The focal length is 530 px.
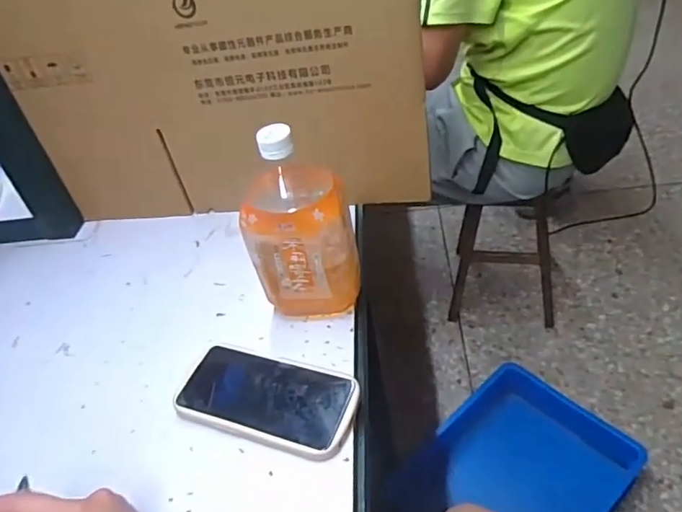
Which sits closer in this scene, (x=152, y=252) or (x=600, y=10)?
(x=152, y=252)

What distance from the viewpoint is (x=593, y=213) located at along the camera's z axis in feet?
5.17

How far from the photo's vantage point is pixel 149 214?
2.327 feet

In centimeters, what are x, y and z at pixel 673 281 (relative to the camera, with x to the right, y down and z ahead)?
(87.2, 6.7, 137.6)

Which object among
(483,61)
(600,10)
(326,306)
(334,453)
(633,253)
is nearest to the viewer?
(334,453)

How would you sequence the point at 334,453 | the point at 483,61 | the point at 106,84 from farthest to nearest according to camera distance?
the point at 483,61 → the point at 106,84 → the point at 334,453

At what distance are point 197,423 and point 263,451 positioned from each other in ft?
0.23

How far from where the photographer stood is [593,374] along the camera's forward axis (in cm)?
123.1

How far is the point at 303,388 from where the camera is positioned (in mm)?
473

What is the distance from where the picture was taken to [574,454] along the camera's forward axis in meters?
1.01

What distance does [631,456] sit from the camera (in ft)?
3.22

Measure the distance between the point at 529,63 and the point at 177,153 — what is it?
60.5 cm

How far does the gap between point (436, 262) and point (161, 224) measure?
3.296 ft

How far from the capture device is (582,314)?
4.439 feet

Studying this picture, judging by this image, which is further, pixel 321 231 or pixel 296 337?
pixel 296 337

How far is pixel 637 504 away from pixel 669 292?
589mm

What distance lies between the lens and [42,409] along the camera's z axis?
19.20 inches

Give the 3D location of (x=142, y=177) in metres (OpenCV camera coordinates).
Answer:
(-0.257, -0.102, 0.679)

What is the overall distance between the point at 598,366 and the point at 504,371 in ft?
0.87

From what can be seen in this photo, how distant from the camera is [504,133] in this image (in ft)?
3.20

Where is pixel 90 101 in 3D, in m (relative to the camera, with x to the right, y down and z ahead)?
(-0.298, -0.184, 0.624)

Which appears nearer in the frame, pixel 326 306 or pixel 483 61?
pixel 326 306

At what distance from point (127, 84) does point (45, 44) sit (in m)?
0.10
